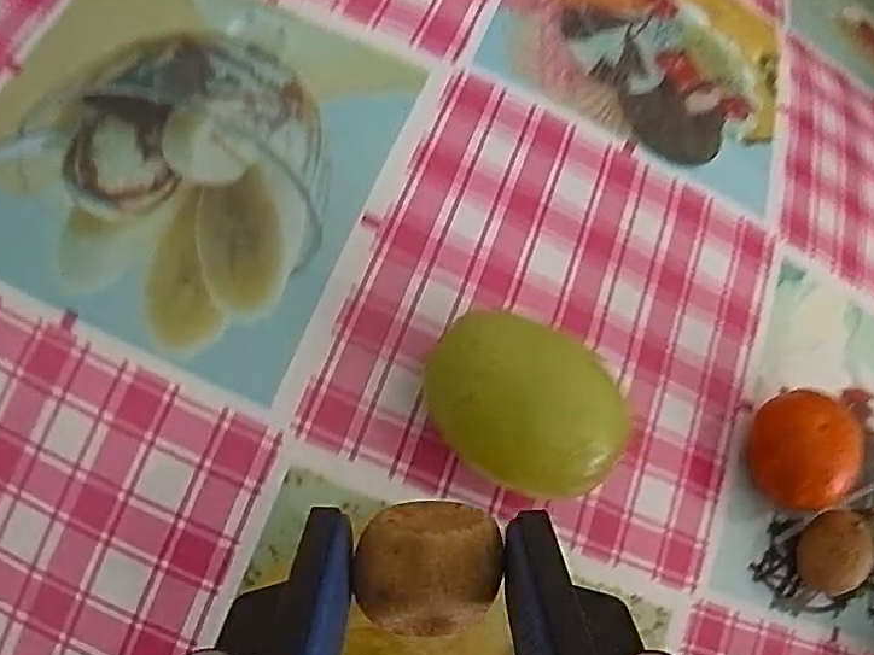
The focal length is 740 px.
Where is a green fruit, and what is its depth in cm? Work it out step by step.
Location: (524, 402)
Edges: (429, 356), (621, 452)
Span in pixels = √((621 − 429)² + (452 − 356)²) = 215 px
True span ≈ 5.0 cm
Depth = focal length × true span ÷ span in pixels = 740 × 5.0 ÷ 215 = 17.2 cm
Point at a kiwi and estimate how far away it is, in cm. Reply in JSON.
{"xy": [423, 560], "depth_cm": 11.8}
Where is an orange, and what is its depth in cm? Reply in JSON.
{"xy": [805, 440], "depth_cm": 18.9}
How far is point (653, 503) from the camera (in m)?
0.199
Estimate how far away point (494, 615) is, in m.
0.177
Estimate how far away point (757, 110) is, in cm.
25.5
